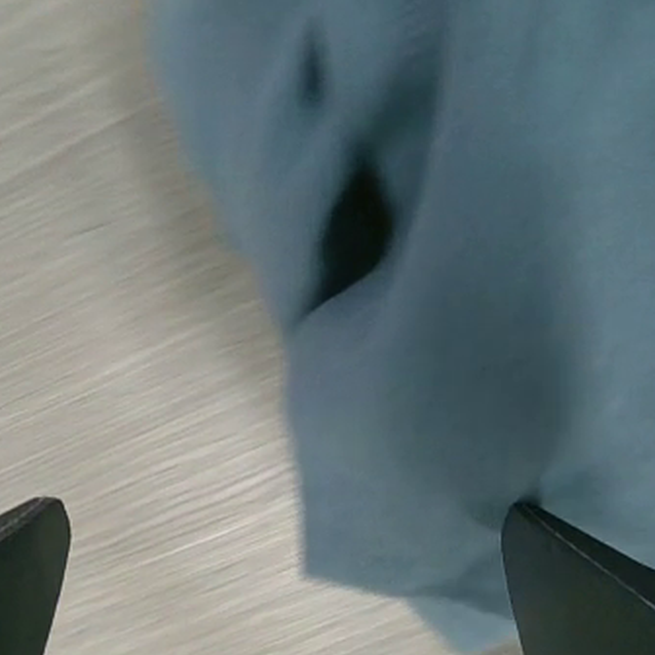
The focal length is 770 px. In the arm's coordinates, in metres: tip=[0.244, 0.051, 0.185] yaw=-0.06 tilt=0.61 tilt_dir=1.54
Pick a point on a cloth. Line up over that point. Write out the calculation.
Cloth: at (566, 219)
Where the gripper would land: (296, 366)
Gap right in the image ~ 0.042 m
Gap up in the image ~ 0.057 m
Image right, in the arm's axes = (cos(yaw), sin(yaw)) = (cos(-0.06), sin(-0.06)) = (0.998, -0.060)
Image up, in the arm's axes = (-sin(yaw), cos(yaw)) = (0.060, 0.998)
Move = gap right * image right + gap up * image up = 0.042 * (0.998, -0.060) + 0.057 * (0.060, 0.998) = (0.045, 0.054) m
Goal = tip + move = (0.244, 0.051) + (0.045, 0.054) = (0.289, 0.105) m
Distance to move = sqrt(0.045**2 + 0.054**2) = 0.070 m
Already lined up (within 0.02 m)? 0.070 >= 0.02, so no
